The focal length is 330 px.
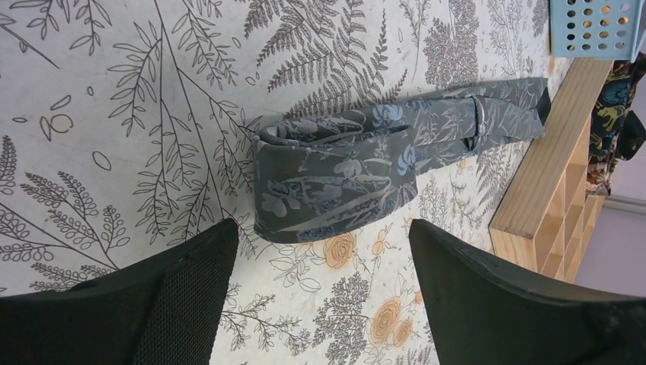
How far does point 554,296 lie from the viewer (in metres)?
0.063

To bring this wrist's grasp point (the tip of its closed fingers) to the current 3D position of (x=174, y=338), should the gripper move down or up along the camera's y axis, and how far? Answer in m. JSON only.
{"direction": "down", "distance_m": 0.023}

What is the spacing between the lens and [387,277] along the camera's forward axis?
26.9 centimetres

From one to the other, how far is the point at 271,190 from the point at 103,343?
0.275 ft

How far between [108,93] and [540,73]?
0.482 metres

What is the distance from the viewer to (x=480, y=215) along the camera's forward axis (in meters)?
0.380

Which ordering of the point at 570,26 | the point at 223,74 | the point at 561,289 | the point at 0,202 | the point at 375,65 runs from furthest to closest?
1. the point at 570,26
2. the point at 375,65
3. the point at 223,74
4. the point at 0,202
5. the point at 561,289

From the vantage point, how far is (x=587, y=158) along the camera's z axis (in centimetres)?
51.7

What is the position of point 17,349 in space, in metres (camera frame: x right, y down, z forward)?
(-0.045, 0.024, 0.048)

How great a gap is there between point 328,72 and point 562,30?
0.381 metres

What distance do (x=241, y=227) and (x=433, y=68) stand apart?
0.186 meters

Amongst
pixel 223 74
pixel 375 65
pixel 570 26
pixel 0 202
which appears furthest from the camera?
pixel 570 26

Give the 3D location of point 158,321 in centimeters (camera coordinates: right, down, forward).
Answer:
(-4.1, 3.3, 8.0)

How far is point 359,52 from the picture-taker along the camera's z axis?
0.192 meters

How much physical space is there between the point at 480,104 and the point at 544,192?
0.197 meters

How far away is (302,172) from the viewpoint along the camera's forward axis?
0.439 ft

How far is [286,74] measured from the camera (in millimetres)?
162

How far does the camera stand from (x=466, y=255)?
9.9 centimetres

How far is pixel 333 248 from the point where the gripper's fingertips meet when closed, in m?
0.069

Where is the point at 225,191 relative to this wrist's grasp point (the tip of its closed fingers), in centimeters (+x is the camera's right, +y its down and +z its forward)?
(-4.6, -1.6, 0.4)

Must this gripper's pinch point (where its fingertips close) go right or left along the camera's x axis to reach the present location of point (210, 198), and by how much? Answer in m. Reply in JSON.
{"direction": "left", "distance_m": 0.051}

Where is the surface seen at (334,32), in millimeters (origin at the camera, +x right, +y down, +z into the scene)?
(5, -83, 177)

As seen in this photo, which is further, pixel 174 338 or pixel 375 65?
pixel 375 65

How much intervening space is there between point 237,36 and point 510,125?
309 mm

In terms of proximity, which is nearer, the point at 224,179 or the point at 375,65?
the point at 224,179

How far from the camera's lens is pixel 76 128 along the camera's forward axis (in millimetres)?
110

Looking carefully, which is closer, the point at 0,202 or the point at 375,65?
the point at 0,202
